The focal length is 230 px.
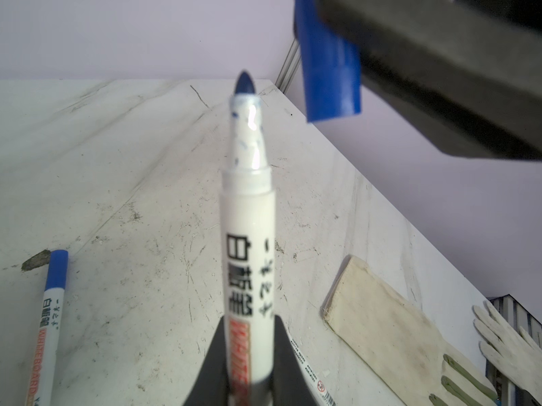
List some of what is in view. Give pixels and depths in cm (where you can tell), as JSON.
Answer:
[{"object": "blue pen cap", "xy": [328, 70]}, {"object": "capped blue pen", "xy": [50, 316], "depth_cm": 17.2}, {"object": "white pen", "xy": [247, 224]}]

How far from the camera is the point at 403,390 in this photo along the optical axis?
29.0 cm

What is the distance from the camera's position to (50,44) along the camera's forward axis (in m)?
0.291

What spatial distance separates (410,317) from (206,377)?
38.7cm

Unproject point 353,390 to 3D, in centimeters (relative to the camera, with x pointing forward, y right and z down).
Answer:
(26.6, 9.1, 19.7)

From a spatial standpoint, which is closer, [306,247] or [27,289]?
[27,289]

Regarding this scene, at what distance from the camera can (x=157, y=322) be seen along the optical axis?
0.705ft

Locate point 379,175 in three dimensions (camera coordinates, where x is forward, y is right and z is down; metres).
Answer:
(0.605, 0.273, -0.067)

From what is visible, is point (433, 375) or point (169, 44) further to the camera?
point (169, 44)

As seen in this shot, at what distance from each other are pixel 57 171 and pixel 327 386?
0.381 m

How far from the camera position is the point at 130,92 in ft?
1.224

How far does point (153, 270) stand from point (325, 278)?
0.230m

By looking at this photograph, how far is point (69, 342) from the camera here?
0.179 metres

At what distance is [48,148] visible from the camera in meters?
0.257

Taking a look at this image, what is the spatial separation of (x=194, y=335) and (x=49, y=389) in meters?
0.109

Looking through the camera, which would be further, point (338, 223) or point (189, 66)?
point (189, 66)

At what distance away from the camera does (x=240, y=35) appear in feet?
1.617

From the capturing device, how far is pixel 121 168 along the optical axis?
28.9 cm
